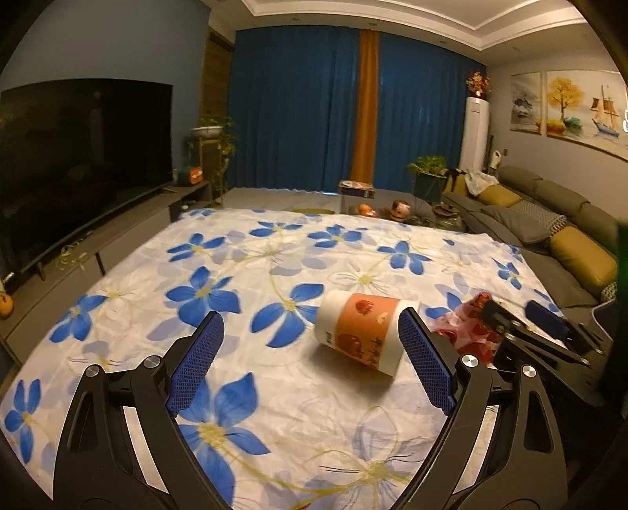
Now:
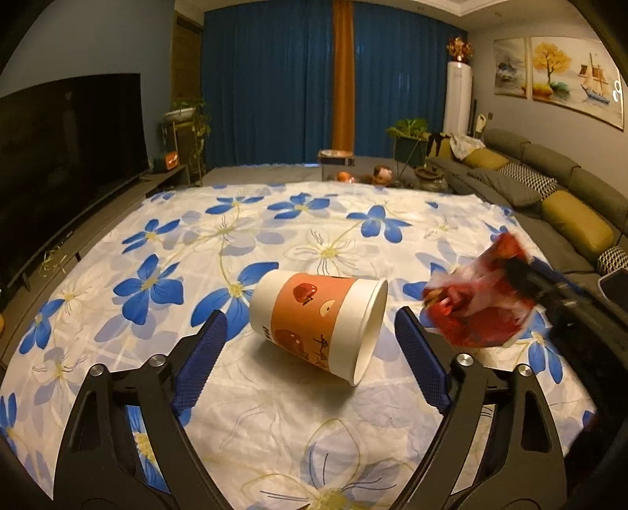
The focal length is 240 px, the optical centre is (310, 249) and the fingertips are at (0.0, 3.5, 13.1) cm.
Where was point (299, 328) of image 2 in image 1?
[359, 332]
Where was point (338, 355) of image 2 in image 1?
[386, 355]
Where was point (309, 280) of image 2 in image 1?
[365, 298]
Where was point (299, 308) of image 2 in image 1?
[360, 317]
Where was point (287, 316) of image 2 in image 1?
[351, 323]
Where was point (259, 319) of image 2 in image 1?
[323, 327]
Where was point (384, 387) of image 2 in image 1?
[413, 383]
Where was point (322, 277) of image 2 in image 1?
[374, 296]
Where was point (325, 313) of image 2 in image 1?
[381, 321]
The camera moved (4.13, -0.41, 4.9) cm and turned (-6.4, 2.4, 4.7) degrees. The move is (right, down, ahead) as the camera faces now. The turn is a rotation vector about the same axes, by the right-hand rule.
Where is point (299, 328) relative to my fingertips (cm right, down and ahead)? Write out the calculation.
Same point in image 1: (359, 332)
Lens distortion: too large to triangulate
Depth by eye ≈ 13.5 cm
Right of the camera ≈ -0.7 cm
Down from the camera ≈ 4.6 cm
From the fingertips = (right, down, depth) - fingertips = (-0.7, 4.6, 13.5) - (0.0, 3.5, 13.1) = (-0.7, 1.1, 0.4) cm
Would closing now pinch that exact spot? maybe
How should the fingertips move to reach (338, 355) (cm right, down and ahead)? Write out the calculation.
Same point in image 1: (386, 355)
Lens distortion: too large to triangulate
Depth by eye ≈ 12.1 cm
Right of the camera ≈ 1.5 cm
Down from the camera ≈ 5.8 cm
From the fingertips = (right, down, depth) - fingertips = (1.5, 5.8, 12.1) - (0.0, 3.5, 13.1) = (1.5, 2.3, -1.0) cm
Would closing now pinch that exact spot? no
